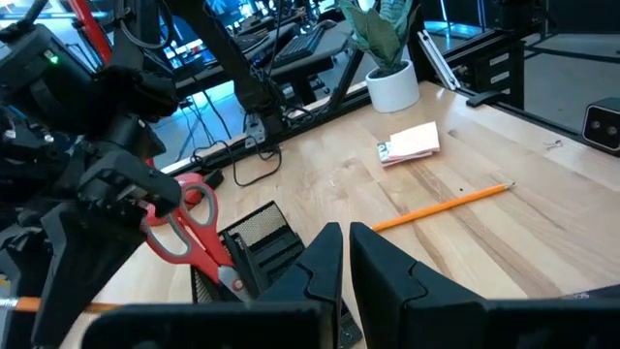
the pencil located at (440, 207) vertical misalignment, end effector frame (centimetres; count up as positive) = -10.2
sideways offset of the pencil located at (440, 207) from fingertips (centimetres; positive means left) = -13.8
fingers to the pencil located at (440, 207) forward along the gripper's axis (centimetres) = 23.6
